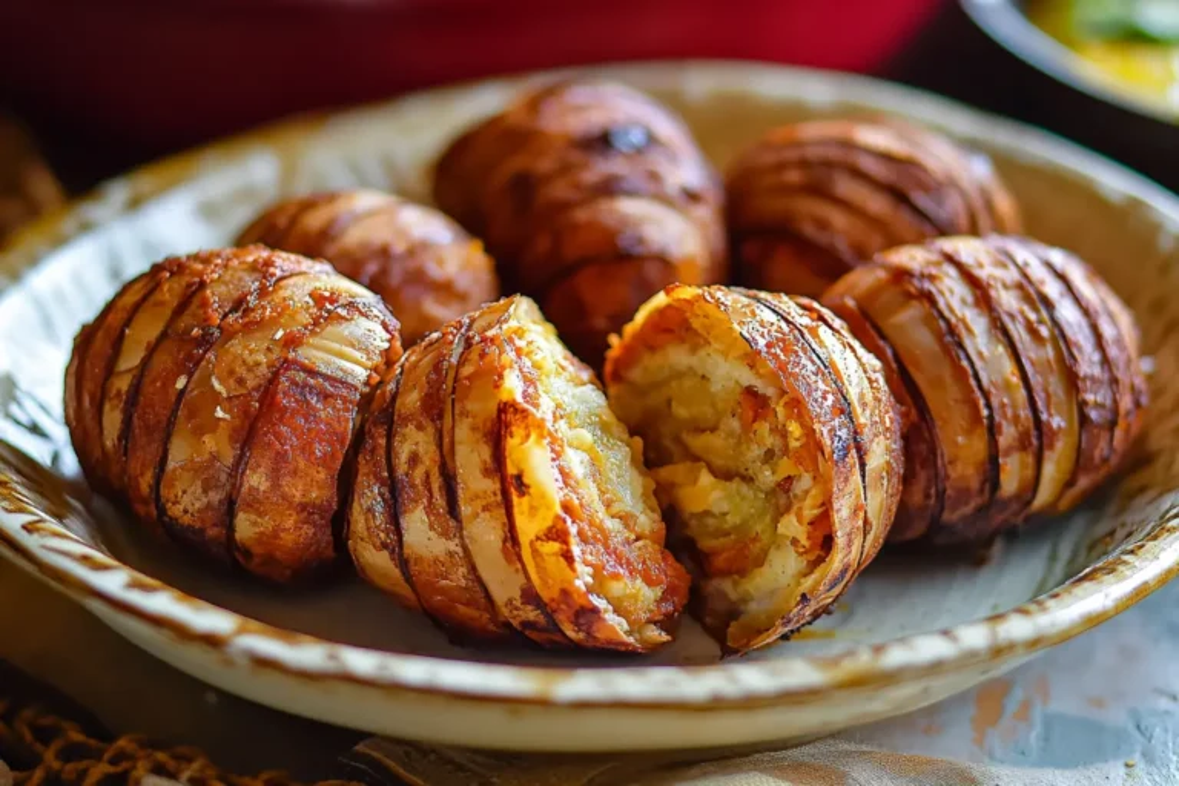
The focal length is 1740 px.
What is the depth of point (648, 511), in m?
0.294
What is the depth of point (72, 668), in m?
0.303
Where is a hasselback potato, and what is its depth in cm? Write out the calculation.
Pixel: (759, 449)
Endpoints: (706, 289), (814, 617)
Size in pixels = sqrt((814 - 706)^2 + (617 - 289)^2) = 345 px
Real size ≈ 5.8 cm
Distance from the camera = focal length * real size / size in pixels = 1740 * 5.8 / 345 = 29.3 cm
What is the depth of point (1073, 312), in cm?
31.4
